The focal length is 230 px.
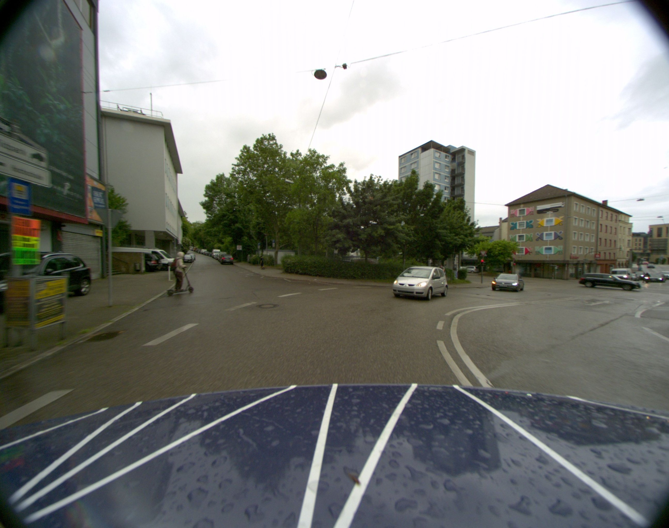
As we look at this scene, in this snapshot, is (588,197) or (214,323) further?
(588,197)

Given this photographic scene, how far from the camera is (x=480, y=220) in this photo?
82.8ft

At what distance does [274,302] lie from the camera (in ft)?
30.9

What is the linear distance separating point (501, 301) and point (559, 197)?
49.5 meters

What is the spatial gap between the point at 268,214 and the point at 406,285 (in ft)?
73.0

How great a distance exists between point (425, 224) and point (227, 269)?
73.4 feet

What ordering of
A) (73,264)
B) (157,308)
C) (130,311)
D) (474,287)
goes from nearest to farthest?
(130,311) < (157,308) < (73,264) < (474,287)

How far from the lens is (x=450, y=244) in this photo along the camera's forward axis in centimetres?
2342

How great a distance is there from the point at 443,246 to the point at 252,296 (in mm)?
18957

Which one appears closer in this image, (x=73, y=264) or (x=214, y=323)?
(x=214, y=323)

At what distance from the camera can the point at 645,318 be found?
961 cm

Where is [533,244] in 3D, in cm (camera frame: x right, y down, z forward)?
(4085, -449, 4856)

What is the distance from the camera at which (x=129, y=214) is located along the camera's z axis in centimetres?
2376

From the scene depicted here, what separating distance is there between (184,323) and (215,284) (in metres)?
8.66

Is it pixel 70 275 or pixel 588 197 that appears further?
pixel 588 197

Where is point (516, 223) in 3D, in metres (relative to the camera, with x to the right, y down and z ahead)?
(39.24, -9.48, 51.08)

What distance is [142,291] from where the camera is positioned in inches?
459

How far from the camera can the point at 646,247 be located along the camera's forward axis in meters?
56.7

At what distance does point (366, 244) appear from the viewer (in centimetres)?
1862

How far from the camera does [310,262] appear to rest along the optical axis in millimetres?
19910

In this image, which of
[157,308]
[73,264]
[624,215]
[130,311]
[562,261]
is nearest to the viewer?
[130,311]

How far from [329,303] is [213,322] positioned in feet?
14.1

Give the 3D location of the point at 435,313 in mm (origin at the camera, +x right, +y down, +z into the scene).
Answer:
(3467, 1644, 8179)
